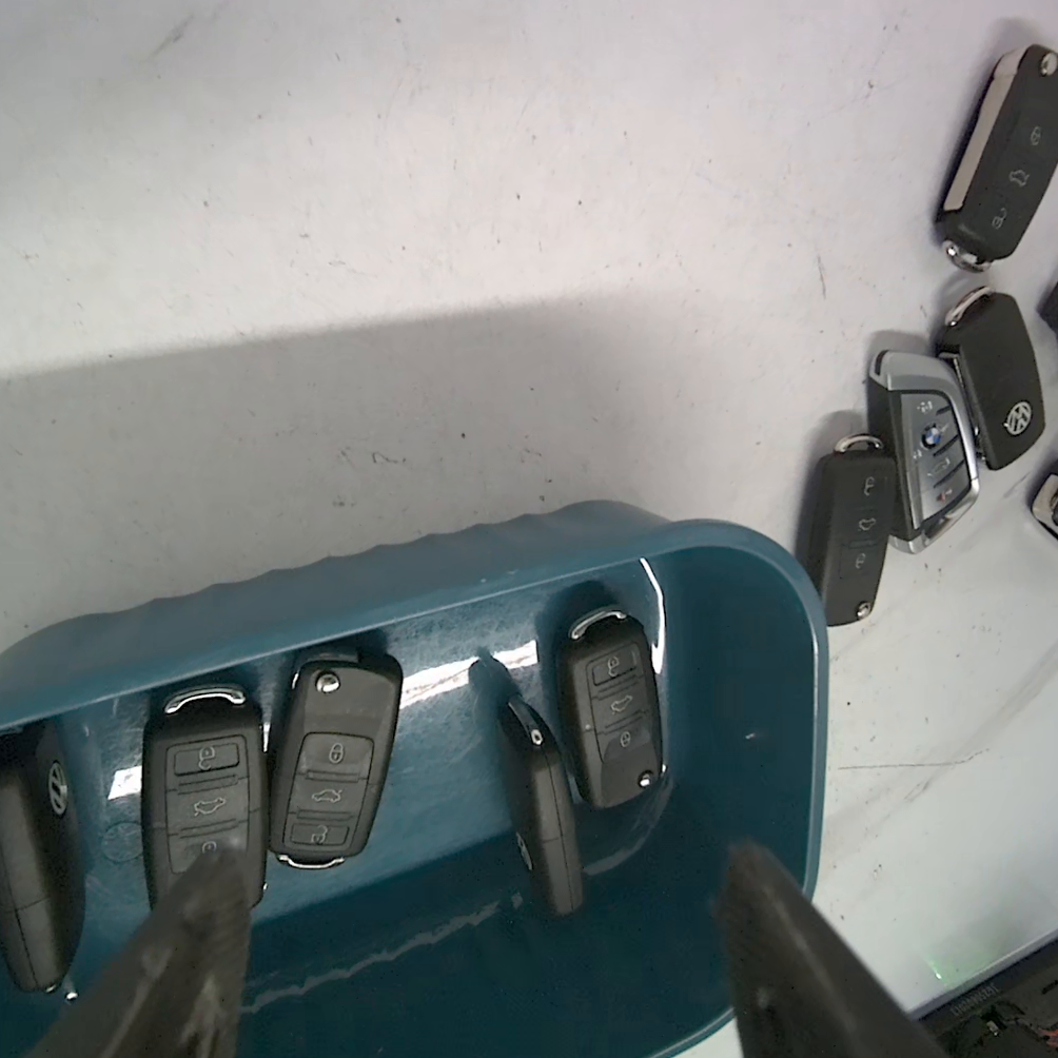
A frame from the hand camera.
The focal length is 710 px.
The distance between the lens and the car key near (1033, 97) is 236 mm.
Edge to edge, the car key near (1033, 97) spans 32 mm.
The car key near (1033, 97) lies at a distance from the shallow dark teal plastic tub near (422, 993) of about 343 mm.
